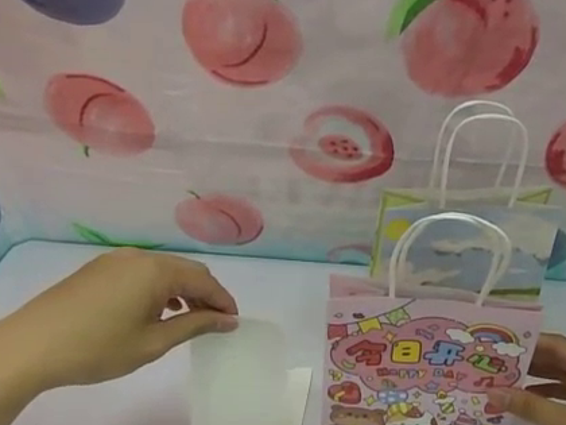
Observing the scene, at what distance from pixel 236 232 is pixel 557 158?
0.350 m

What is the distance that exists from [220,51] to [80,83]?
137 mm

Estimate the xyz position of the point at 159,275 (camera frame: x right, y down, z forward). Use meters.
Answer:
(-0.071, 0.040, 0.387)

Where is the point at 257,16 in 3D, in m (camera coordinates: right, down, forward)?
(-0.018, -0.168, 0.514)

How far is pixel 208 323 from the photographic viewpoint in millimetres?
422

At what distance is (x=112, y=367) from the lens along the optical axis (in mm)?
379

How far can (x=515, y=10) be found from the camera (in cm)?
47.4

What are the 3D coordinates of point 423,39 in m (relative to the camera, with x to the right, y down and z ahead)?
(0.111, -0.151, 0.505)

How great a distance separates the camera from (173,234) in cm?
74.3

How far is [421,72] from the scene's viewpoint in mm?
529

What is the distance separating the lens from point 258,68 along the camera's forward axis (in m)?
0.547

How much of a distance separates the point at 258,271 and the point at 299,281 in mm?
49

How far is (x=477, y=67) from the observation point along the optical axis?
0.519 meters

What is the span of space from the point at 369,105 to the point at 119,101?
0.731ft

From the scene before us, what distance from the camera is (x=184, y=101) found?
587 millimetres

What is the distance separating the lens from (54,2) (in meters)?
0.531
